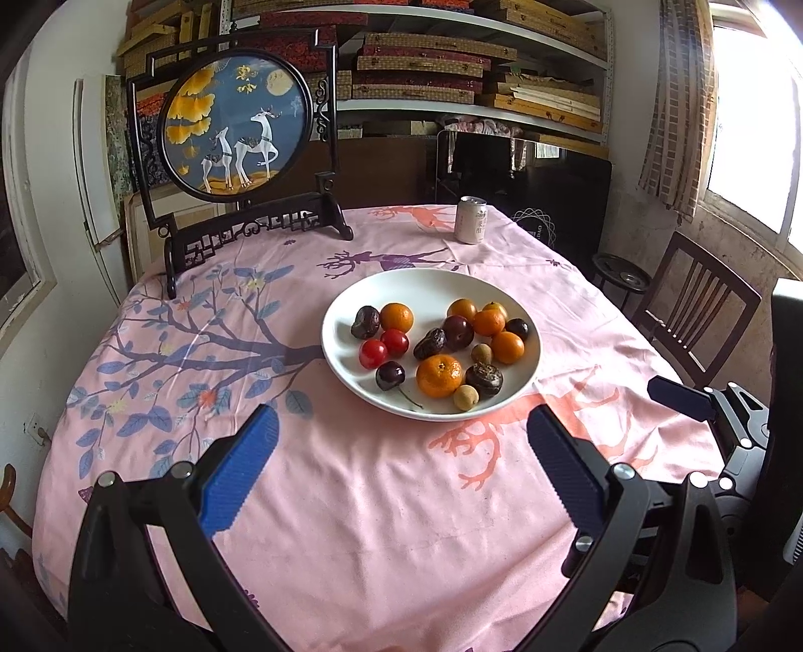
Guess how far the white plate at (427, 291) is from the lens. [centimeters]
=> 44.0 cm
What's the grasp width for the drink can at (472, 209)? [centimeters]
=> 6.2 cm
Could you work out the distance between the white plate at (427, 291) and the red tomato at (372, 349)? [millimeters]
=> 157 mm
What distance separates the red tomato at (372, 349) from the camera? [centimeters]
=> 31.8 cm
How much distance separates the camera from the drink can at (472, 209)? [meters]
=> 0.575 m
